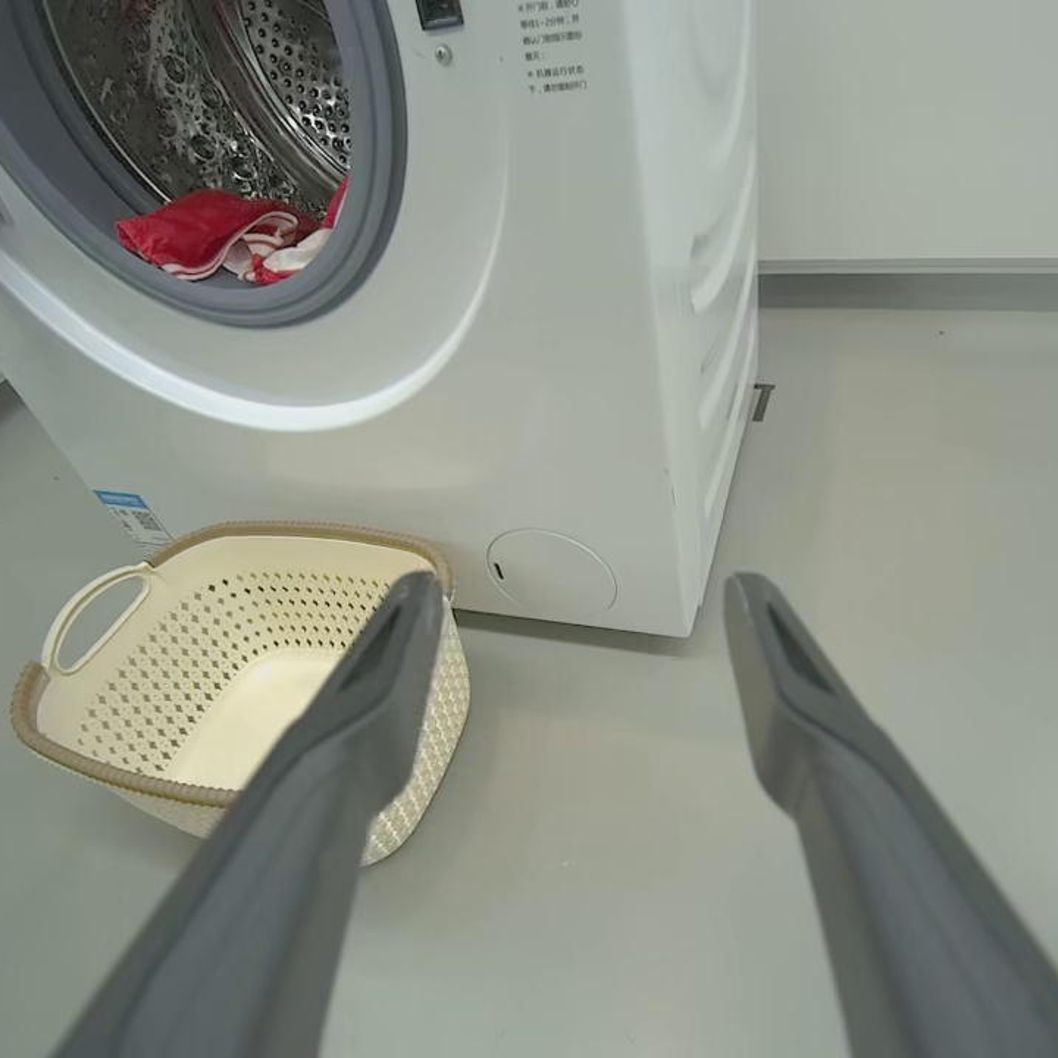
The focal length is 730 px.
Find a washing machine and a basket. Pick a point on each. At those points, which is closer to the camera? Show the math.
Washing machine: pixel (472, 391), depth ≈ 45.2 cm
Basket: pixel (159, 717), depth ≈ 57.1 cm
Depths: 45.2 < 57.1
Answer: washing machine
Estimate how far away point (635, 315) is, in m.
0.381
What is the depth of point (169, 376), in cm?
55.5
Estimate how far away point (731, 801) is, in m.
0.482
